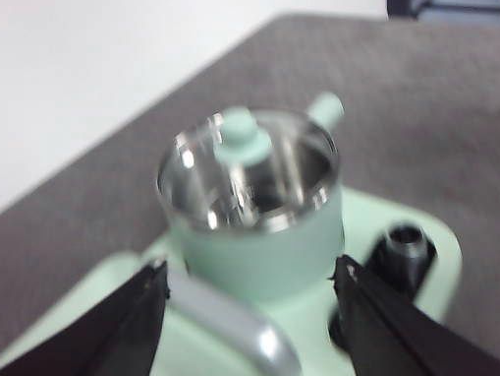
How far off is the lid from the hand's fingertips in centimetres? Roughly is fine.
around 24 centimeters

